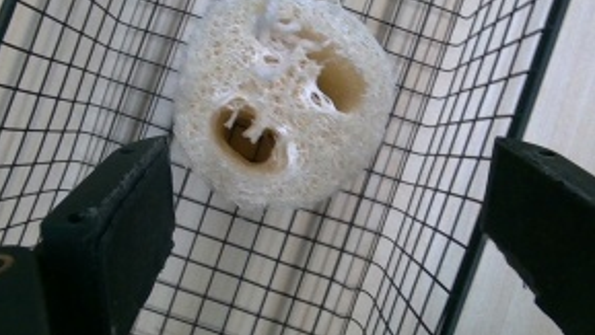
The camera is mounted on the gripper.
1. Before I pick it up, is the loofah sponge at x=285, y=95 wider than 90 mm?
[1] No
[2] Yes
[1] No
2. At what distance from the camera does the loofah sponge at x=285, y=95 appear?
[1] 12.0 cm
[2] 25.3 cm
[1] 12.0 cm
